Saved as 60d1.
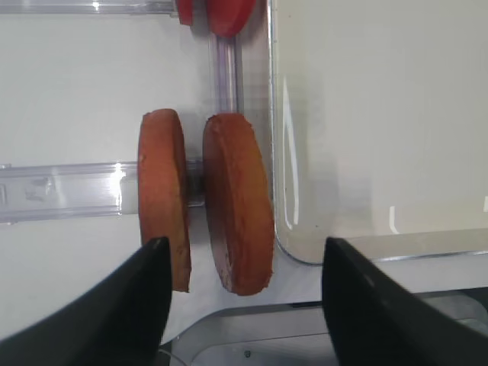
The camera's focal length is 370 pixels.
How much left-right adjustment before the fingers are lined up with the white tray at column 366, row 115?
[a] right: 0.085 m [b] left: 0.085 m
[a] right: 0.085 m
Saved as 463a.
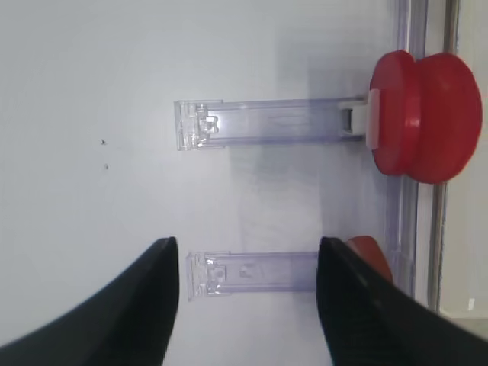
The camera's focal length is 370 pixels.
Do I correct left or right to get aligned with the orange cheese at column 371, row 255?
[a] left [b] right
[b] right
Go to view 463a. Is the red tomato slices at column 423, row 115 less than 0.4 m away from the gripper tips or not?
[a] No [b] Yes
[b] Yes
